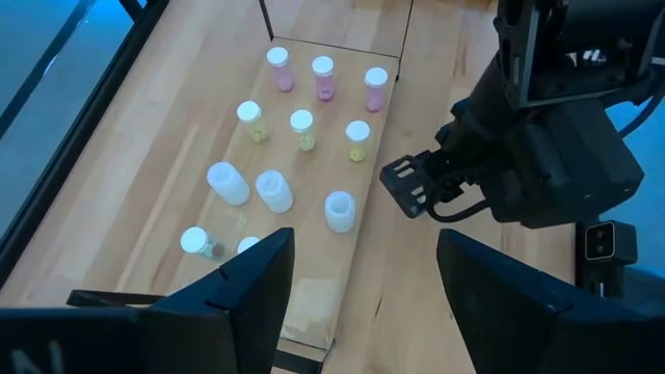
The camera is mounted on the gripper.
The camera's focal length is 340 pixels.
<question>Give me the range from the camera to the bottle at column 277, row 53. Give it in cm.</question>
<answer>42.8</answer>
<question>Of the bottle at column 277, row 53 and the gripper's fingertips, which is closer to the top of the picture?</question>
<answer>the bottle at column 277, row 53</answer>
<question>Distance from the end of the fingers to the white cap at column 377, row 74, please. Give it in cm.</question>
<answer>34.4</answer>
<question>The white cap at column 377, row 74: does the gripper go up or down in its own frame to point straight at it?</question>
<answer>up</answer>
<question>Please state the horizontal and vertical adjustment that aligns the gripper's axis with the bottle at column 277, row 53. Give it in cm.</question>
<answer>8.5 to the left; 7.3 up</answer>
